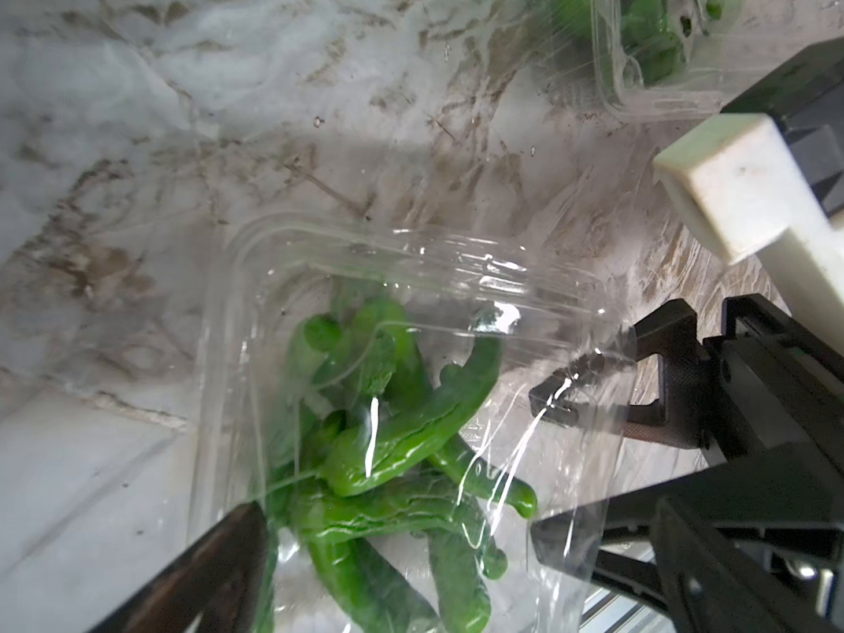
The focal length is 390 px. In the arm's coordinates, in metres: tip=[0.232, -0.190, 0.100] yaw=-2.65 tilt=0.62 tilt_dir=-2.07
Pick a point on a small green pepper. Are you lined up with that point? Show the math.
Small green pepper: at (367, 461)
Spot straight below the gripper: (409, 451)
Offset right in the picture ≈ -0.013 m
Offset up in the picture ≈ -0.001 m
Picture right, in the arm's axes = (cos(yaw), sin(yaw)) = (cos(-2.65), sin(-2.65)) = (-0.882, -0.472)
Picture up, in the arm's axes = (-sin(yaw), cos(yaw)) = (0.472, -0.882)
Move = offset right × picture right + offset up × picture up = -0.013 × (-0.882, -0.472) + (-0.001) × (0.472, -0.882) = (0.011, 0.007) m
Goal = tip + move = (0.232, -0.190) + (0.011, 0.007) = (0.243, -0.183) m
Length of the move = √(0.011² + 0.007²) = 0.013 m
Lined up (within 0.02 m)? 0.013 < 0.02, so yes
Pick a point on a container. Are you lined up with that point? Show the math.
Container: at (306, 280)
Spot straight below the gripper: (409, 451)
Offset right in the picture ≈ -0.020 m
Offset up in the picture ≈ 0.048 m
Picture right, in the arm's axes = (cos(yaw), sin(yaw)) = (cos(-2.65), sin(-2.65)) = (-0.882, -0.472)
Picture up, in the arm's axes = (-sin(yaw), cos(yaw)) = (0.472, -0.882)
Move = offset right × picture right + offset up × picture up = -0.020 × (-0.882, -0.472) + 0.048 × (0.472, -0.882) = (0.040, -0.033) m
Goal = tip + move = (0.232, -0.190) + (0.040, -0.033) = (0.272, -0.223) m
Length of the move = √(0.040² + (-0.033)²) = 0.052 m
Lined up (within 0.02 m)? 0.052 ≥ 0.02, so no
